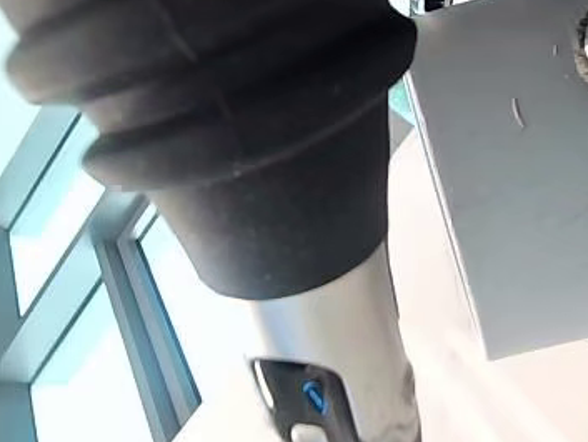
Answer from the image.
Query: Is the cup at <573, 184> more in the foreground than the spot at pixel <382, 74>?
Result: No
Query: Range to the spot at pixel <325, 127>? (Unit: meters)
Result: 0.058 m
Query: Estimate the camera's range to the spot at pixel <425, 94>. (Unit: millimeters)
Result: 101 mm
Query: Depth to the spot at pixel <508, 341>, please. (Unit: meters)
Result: 0.087 m
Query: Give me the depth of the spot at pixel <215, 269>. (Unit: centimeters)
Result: 7.0 cm
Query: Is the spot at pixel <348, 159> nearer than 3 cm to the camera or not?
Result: No
